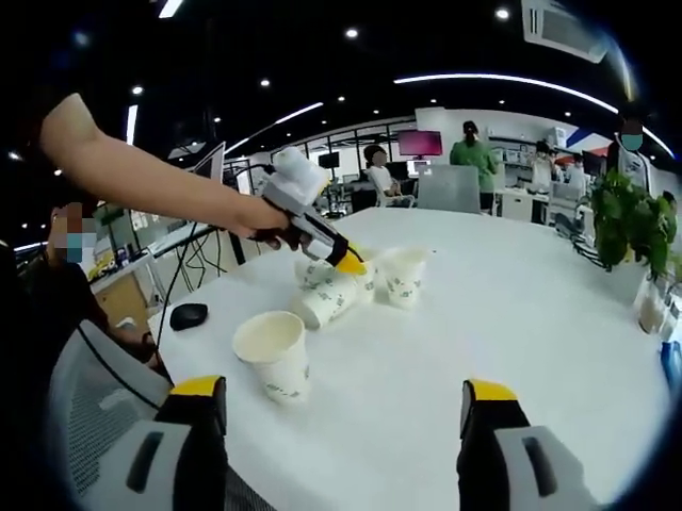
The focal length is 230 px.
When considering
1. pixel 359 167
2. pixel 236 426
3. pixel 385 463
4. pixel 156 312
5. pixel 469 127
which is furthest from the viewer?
pixel 359 167

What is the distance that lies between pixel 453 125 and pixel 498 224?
444.2cm

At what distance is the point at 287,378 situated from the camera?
19.3 cm

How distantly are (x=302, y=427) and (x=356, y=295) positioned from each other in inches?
8.58

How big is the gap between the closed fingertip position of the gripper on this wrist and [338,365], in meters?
0.15

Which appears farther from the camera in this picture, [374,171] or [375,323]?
[374,171]

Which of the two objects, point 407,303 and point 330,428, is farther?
point 407,303

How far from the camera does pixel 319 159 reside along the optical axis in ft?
13.81

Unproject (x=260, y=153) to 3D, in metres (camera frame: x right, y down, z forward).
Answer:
(-2.218, -3.239, 5.181)

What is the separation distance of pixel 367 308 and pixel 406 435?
23.0 centimetres

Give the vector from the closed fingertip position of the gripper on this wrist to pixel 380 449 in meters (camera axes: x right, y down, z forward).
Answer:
(0.024, 0.108, 0.030)

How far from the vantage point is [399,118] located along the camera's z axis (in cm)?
448.8

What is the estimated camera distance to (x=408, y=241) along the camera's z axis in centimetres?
66.0

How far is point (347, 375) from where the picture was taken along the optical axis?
251 mm

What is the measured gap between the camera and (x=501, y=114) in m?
2.96

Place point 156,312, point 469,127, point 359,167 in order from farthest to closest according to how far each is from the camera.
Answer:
point 359,167 → point 469,127 → point 156,312

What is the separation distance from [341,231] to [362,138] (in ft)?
17.64

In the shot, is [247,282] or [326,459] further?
[247,282]

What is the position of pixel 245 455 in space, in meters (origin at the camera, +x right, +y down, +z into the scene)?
(-0.097, 0.183, 0.154)

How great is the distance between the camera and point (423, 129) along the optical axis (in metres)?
3.97

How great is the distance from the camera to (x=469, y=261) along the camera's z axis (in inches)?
19.14

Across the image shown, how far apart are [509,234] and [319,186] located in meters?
0.74

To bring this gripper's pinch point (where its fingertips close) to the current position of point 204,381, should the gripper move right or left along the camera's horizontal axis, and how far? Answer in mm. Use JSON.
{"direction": "left", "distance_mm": 78}

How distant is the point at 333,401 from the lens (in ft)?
0.71

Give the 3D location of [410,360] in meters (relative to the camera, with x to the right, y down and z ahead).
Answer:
(0.086, 0.110, 0.258)

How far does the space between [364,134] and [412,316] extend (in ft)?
19.44

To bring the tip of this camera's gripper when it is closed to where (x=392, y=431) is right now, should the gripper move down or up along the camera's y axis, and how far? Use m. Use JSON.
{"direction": "down", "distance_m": 0.098}
